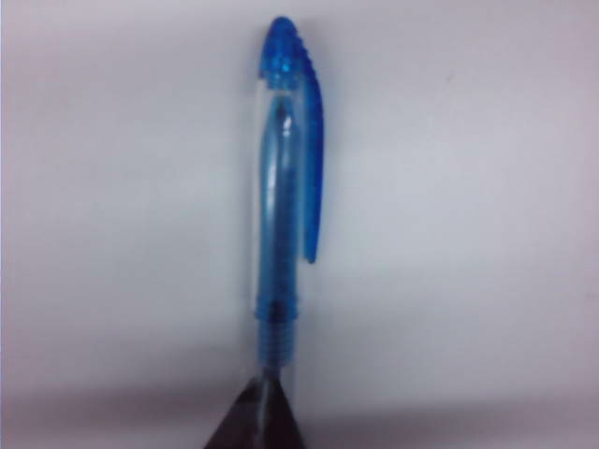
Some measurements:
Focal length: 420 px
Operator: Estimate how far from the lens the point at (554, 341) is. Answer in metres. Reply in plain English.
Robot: Estimated at 0.121 m.
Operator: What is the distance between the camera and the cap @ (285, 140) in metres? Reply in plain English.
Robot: 0.101 m or so.
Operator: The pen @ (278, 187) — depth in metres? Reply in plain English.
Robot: Close to 0.103 m.
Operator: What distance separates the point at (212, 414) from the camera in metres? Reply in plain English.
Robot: Roughly 0.125 m from the viewpoint.
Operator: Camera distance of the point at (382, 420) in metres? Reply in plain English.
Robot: Looks like 0.126 m.
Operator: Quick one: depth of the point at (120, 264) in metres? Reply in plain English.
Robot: I'd say 0.116 m.
